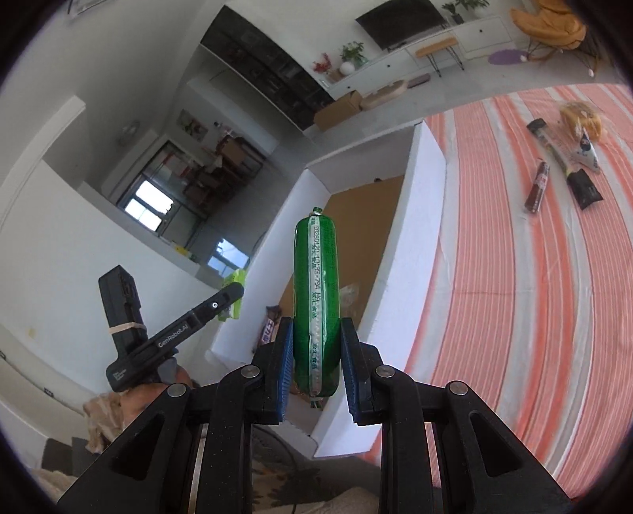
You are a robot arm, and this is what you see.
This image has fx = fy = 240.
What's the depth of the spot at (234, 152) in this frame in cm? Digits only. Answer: 377.1
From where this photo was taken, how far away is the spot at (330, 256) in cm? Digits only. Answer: 12.2
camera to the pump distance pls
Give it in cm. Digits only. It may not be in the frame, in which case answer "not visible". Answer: not visible
